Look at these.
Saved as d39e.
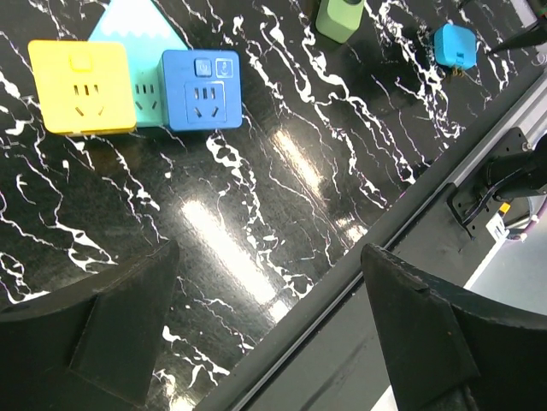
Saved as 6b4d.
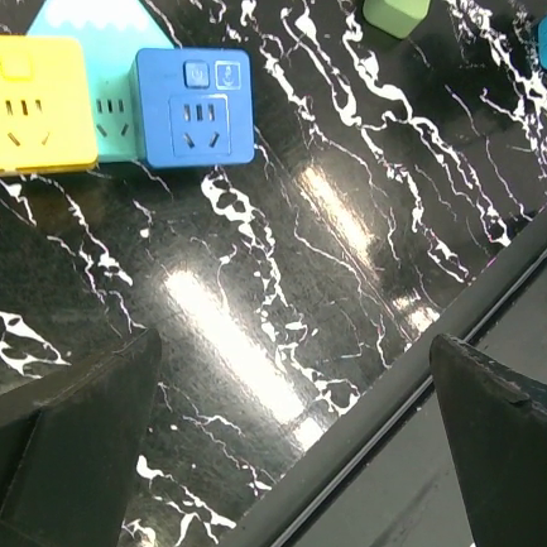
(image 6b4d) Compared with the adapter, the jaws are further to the right in the image.
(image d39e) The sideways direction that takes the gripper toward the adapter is left.
